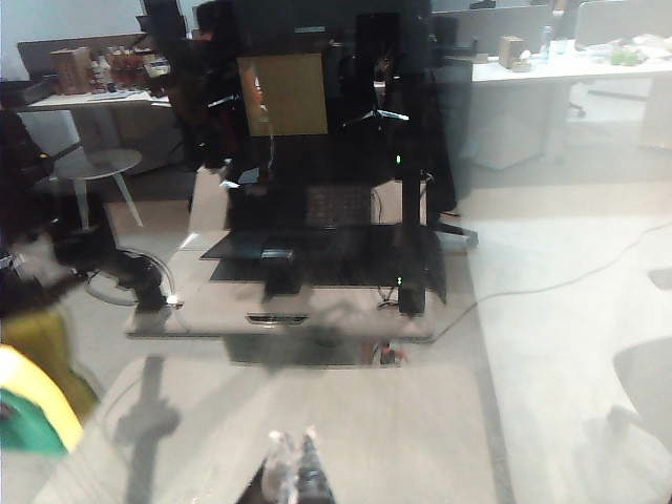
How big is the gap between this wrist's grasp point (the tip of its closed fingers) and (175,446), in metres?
0.85

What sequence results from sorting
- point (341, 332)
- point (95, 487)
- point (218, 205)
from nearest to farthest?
point (95, 487) → point (341, 332) → point (218, 205)

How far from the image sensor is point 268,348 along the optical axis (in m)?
1.04

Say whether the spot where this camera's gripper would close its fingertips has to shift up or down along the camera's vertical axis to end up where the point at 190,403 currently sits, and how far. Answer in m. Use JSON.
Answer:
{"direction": "down", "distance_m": 0.257}

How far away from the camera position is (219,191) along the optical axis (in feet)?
4.90

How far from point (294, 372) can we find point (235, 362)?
13.3 cm

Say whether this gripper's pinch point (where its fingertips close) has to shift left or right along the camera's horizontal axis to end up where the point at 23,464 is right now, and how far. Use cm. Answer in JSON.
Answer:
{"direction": "left", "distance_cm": 54.2}

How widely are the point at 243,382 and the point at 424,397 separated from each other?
0.36 metres

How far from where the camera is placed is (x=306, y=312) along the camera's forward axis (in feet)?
3.60

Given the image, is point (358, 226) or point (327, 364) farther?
point (358, 226)

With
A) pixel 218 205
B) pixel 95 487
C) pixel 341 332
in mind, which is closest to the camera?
pixel 95 487

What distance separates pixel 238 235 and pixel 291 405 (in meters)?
0.63

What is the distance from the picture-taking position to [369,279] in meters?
1.17

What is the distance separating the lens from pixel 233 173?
5.022ft

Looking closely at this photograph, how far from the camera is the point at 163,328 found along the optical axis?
42.90 inches

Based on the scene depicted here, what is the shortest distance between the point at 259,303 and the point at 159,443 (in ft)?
1.26

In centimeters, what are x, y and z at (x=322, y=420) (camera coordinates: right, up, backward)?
(-3.5, -30.7, -86.4)

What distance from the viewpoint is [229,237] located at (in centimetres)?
137.8

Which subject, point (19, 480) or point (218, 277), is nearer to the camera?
point (19, 480)

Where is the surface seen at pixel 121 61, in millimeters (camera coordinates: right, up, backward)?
(-1660, 1421, -3609)

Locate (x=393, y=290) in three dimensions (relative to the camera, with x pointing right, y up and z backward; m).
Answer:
(0.123, -0.096, -1.148)

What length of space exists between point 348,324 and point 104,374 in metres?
0.53

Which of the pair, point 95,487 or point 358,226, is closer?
point 95,487

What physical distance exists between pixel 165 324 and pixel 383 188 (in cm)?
73.4

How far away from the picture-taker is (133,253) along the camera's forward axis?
1.06 m

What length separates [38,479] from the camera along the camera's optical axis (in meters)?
0.79

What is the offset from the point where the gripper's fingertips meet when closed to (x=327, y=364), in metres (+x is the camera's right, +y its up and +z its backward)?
(-0.022, -0.200, -0.891)
